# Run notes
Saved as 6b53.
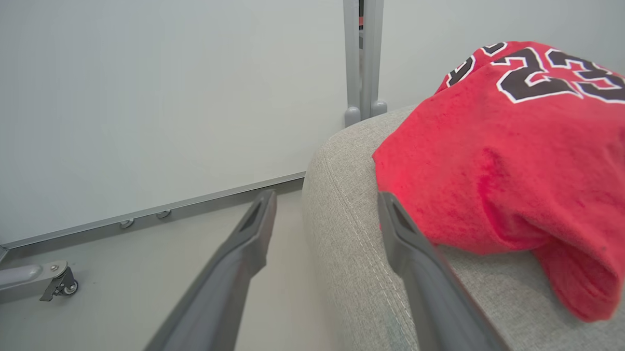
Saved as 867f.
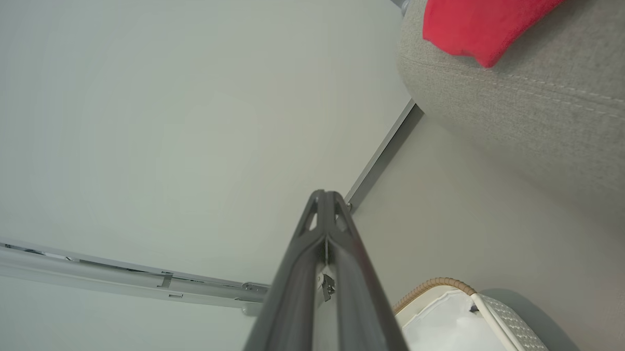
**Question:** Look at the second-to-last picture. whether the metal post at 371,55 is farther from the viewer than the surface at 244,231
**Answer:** Yes

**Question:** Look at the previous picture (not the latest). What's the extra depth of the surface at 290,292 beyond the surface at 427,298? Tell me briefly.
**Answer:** With the surface at 427,298 set to zero depth, the surface at 290,292 sits at 454 mm.

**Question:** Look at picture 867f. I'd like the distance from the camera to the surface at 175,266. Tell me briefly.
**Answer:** The camera sees the surface at 175,266 at a depth of 795 mm.

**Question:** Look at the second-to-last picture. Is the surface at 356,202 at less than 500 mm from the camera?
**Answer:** Yes

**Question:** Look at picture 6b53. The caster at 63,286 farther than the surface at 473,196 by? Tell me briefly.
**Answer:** The front-to-back separation from the surface at 473,196 back to the caster at 63,286 is 403 mm.

